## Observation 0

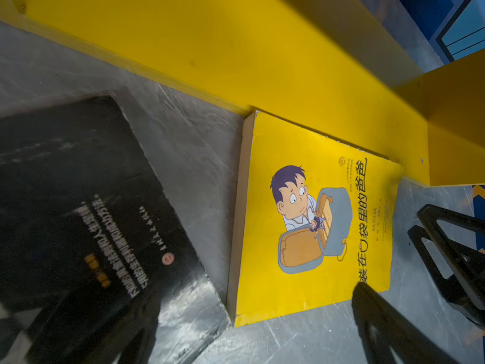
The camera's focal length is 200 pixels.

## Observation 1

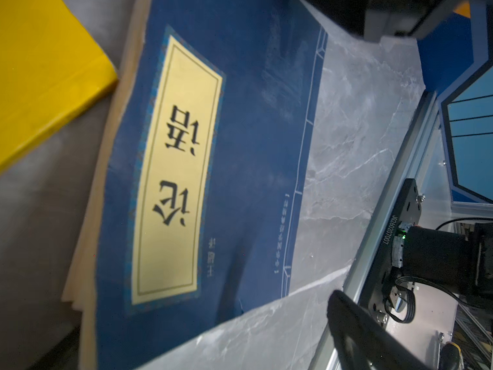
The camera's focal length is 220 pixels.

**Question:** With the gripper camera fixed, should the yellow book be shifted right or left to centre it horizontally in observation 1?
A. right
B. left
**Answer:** A. right

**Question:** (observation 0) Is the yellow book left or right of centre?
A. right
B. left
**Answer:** A. right

